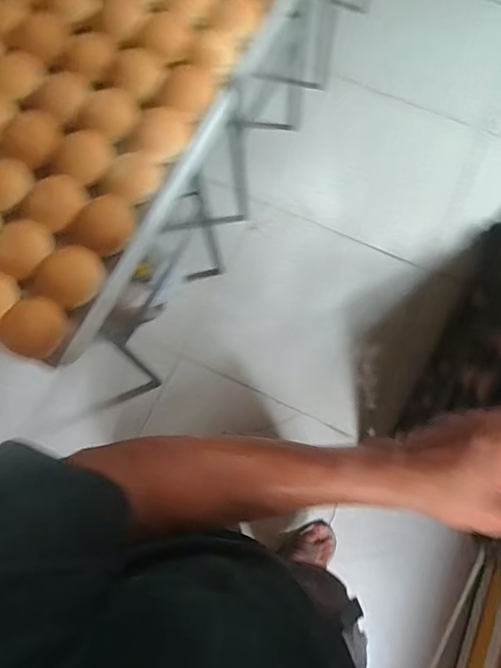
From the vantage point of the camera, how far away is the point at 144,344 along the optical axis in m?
1.381

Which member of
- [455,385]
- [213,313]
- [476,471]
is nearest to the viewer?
[476,471]

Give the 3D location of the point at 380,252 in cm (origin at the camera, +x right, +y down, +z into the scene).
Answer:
(42.8, -26.9, 152.9)

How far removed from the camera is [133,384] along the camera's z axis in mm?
1321

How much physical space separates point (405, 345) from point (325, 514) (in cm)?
51.5

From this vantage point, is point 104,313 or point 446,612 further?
point 446,612

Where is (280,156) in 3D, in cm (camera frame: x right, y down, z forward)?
(10.2, -59.8, 156.0)

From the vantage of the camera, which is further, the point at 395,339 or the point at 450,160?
the point at 450,160

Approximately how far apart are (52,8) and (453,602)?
1.568 metres

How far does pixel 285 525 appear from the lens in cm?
122.9

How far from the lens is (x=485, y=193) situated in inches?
58.55

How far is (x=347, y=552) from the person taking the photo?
122.8cm

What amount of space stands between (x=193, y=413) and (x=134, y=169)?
0.825 metres

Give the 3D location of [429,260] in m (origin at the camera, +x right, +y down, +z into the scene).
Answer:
(0.576, -0.237, 1.487)

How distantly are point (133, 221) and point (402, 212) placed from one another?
3.604ft

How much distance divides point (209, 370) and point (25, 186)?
0.816 metres

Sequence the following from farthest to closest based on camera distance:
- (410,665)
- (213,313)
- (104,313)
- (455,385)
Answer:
(213,313)
(410,665)
(455,385)
(104,313)

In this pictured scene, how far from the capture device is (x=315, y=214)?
5.205 feet

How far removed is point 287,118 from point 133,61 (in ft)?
2.730

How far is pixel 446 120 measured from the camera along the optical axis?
5.188ft

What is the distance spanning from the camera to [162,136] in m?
0.747

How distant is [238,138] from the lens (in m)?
1.155

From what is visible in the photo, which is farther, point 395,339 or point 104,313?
point 395,339
